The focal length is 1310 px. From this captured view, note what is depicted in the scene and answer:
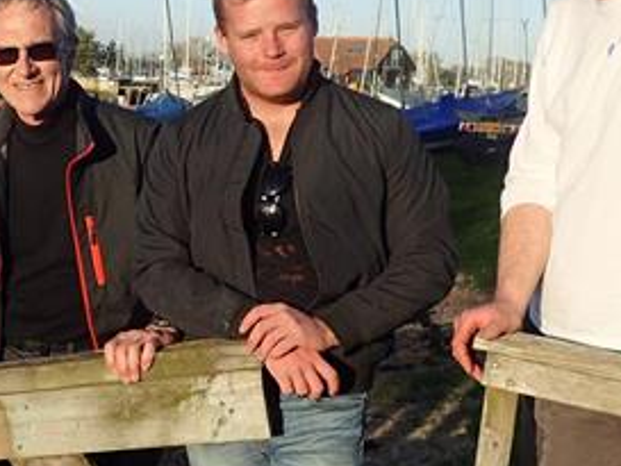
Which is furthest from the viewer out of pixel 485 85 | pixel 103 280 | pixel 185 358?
pixel 485 85

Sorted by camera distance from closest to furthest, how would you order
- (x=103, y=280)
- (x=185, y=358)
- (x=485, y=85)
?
(x=185, y=358)
(x=103, y=280)
(x=485, y=85)

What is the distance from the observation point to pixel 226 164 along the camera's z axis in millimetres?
3449

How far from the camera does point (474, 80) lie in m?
55.2

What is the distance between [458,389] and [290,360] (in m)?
7.40

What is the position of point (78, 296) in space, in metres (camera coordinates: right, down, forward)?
(-0.69, 0.19, 3.82)

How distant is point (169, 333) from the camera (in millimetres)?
3246

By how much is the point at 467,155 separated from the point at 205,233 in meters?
28.2

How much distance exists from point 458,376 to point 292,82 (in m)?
7.55

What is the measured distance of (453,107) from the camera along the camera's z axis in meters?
33.9

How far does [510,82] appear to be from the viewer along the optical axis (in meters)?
57.9

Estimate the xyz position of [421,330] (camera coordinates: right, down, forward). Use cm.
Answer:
(101, 90, 1228)

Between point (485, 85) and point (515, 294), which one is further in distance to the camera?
point (485, 85)

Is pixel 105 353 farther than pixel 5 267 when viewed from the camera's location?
No

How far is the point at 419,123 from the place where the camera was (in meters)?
31.0

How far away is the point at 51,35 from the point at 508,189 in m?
1.36

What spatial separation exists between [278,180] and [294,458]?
2.40 feet

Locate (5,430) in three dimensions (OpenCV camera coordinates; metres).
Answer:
(-0.77, 0.50, 3.22)

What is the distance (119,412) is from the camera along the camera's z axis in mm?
3131

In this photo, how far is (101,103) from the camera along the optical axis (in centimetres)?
394

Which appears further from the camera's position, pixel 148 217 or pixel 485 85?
pixel 485 85

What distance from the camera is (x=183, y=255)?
3511 mm

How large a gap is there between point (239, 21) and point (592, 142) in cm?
92
